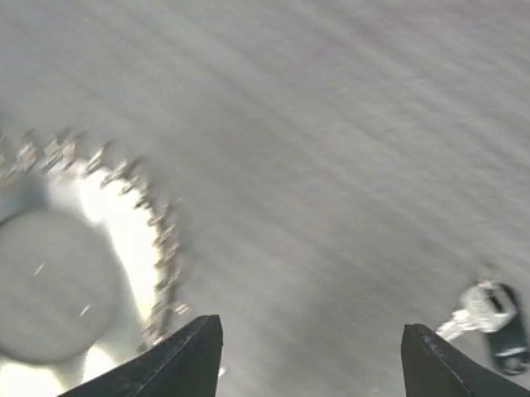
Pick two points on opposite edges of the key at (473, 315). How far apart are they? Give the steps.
True size ≈ 2.2 cm
Opposite edges: (462, 297), (485, 333)
Apparent size = √((485 - 462)² + (333 - 297)²) = 43 px
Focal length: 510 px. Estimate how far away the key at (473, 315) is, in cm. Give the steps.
Distance from the camera = focal length × true size / apparent size = 510 × 2.2 / 43 = 26.1 cm
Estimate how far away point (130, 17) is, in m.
0.284
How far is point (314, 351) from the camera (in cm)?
26.3
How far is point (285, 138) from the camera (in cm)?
27.4
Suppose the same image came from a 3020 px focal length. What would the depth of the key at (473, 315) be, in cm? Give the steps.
Distance from the camera = focal length × true size / apparent size = 3020 × 2.2 / 43 = 154.5 cm
